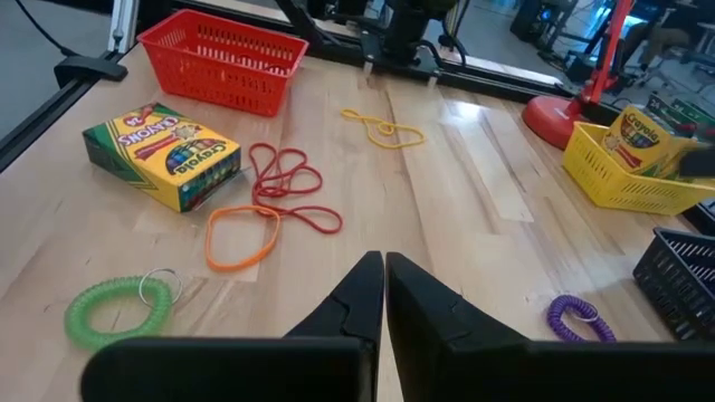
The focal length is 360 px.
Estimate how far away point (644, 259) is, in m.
0.336
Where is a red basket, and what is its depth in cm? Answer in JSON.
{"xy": [205, 76], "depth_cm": 37.0}
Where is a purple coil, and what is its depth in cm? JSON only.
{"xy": [564, 302], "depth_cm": 29.7}
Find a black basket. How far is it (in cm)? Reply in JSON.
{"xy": [674, 273], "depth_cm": 30.6}
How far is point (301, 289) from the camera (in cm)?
25.5
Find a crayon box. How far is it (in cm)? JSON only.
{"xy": [152, 146], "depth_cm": 28.3}
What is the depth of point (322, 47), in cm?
54.9
